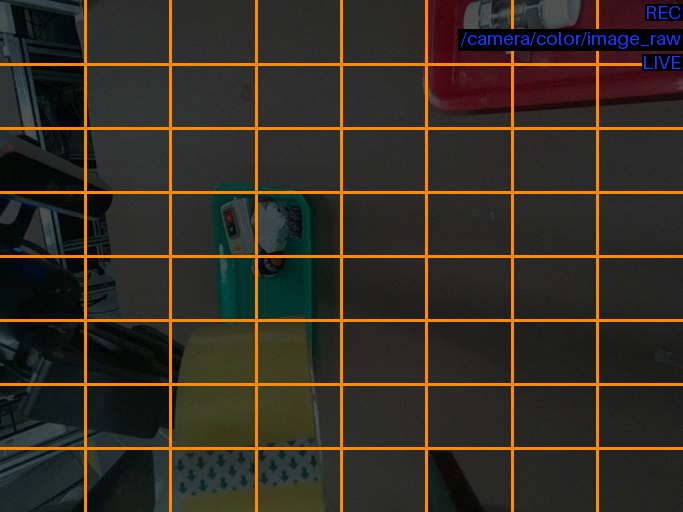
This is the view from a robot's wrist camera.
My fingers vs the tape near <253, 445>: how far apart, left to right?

1.5 centimetres to the left

